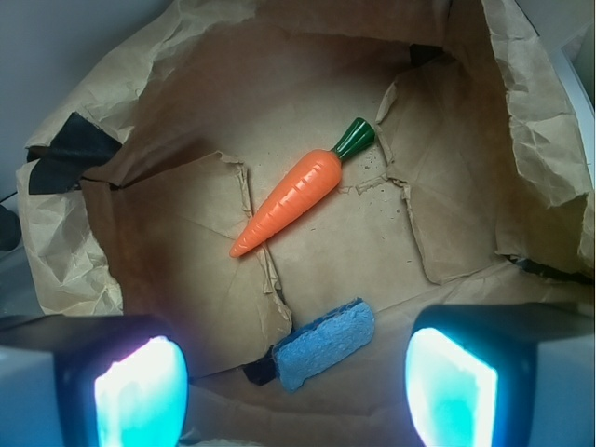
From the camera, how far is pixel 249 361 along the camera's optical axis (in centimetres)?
21.2

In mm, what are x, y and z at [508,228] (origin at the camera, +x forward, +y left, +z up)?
(190, -146, 0)

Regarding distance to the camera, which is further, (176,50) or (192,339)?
(192,339)

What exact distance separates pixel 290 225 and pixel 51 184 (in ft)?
0.466

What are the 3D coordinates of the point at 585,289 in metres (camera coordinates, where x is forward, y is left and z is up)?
(0.123, -0.136, -0.027)

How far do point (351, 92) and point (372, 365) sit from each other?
0.187 metres

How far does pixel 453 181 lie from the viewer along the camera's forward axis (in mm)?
211

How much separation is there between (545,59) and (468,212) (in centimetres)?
12.0

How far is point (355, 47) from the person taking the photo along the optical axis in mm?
204

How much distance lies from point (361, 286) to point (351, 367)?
0.054 meters

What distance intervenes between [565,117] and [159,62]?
0.563 feet

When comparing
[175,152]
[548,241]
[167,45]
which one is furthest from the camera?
[175,152]

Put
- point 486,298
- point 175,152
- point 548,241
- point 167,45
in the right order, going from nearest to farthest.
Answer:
point 167,45 < point 548,241 < point 486,298 < point 175,152

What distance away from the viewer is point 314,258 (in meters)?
0.217

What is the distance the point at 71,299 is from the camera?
126 millimetres

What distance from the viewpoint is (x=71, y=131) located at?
4.91 inches

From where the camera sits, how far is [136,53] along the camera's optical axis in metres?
0.133

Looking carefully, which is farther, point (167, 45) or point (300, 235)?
point (300, 235)

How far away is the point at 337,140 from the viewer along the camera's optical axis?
0.215m

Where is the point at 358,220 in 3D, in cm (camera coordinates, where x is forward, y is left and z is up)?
(21.7, -5.3, 0.5)

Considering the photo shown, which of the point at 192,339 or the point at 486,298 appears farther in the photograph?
the point at 192,339

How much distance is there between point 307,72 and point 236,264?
0.143m

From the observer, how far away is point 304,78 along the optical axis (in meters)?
0.211
